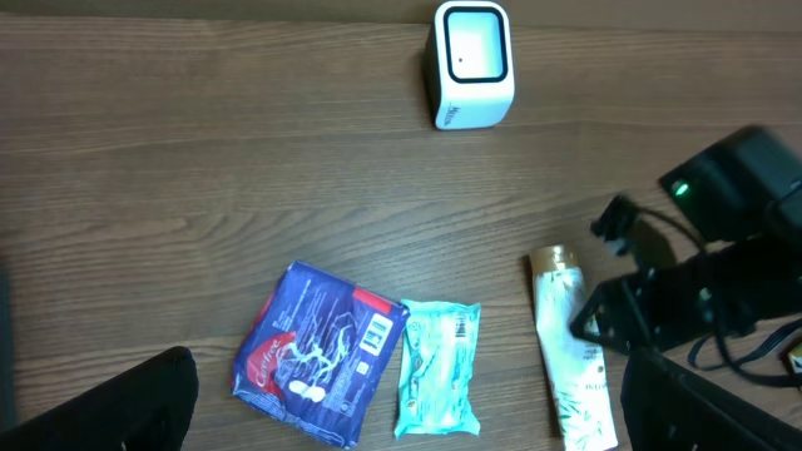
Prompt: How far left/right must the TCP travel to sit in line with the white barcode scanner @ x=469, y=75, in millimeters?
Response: right by 73 millimeters

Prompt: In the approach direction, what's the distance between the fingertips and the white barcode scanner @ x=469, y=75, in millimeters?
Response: 407 millimeters

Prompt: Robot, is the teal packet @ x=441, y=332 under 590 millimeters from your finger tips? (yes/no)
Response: yes

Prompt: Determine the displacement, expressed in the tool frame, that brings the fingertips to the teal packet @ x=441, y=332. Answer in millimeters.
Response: right by 38 millimeters, then down by 198 millimeters, then forward by 243 millimeters

